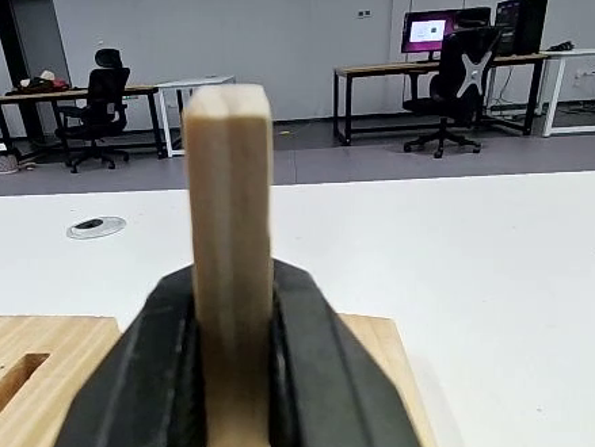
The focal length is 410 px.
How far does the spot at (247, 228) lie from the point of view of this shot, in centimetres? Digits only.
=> 6.6
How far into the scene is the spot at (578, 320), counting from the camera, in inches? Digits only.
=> 8.5
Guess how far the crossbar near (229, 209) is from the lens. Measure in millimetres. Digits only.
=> 65
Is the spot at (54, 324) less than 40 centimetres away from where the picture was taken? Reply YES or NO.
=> YES
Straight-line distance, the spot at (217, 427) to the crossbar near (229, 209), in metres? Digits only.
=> 0.042
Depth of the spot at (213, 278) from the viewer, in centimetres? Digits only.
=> 6.7
